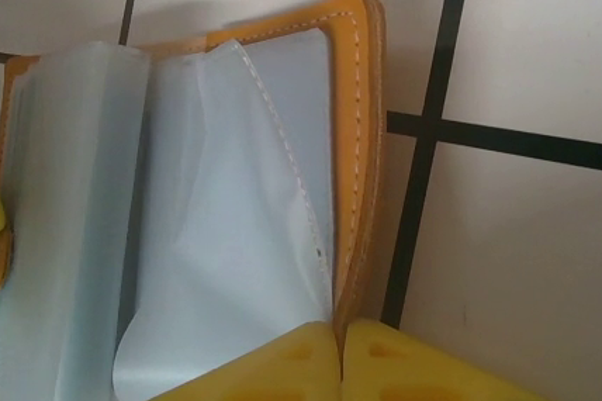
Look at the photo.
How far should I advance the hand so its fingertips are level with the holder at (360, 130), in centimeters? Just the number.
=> 2.1
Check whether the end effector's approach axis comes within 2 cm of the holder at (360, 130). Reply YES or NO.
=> NO.
